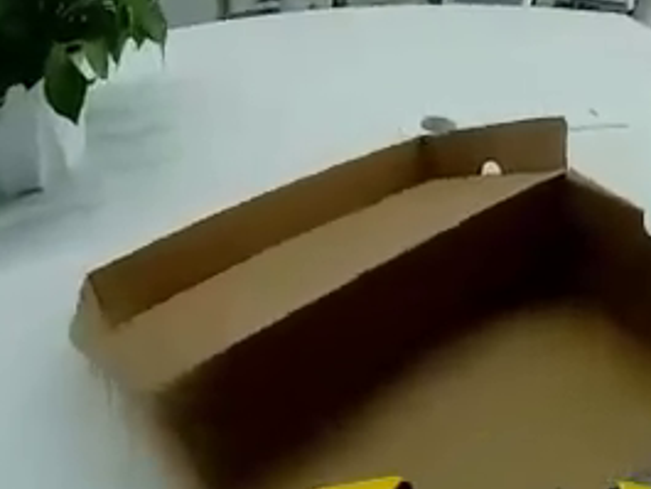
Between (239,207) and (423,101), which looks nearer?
(239,207)

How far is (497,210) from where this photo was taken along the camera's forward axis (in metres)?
0.287

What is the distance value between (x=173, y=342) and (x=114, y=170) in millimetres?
354

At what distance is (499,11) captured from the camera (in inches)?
38.08

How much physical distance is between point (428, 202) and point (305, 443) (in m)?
0.176

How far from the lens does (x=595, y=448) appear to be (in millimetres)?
243

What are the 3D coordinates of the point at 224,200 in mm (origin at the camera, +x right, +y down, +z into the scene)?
(-95, -39, 475)

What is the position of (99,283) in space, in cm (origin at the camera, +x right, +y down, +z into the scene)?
(-15.6, 2.5, 32.6)

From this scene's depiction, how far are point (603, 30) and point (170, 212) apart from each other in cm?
91.5

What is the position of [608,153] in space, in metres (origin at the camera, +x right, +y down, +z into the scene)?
(0.301, -0.102, 0.494)

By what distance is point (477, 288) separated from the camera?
1.031ft

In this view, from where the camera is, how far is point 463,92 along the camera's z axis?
63.0 centimetres

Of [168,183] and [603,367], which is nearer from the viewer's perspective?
[603,367]

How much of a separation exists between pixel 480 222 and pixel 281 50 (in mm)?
613

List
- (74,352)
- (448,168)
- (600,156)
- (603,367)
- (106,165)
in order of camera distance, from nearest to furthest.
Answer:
(603,367) < (74,352) < (448,168) < (600,156) < (106,165)

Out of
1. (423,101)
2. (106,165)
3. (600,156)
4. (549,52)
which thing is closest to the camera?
(600,156)

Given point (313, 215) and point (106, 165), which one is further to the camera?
point (106, 165)

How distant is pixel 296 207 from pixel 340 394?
0.515 feet

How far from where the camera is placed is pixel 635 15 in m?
2.686

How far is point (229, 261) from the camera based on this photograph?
1.214 feet

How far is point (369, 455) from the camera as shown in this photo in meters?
0.266

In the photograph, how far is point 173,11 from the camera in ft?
9.111

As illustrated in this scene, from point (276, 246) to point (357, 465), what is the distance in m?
0.172
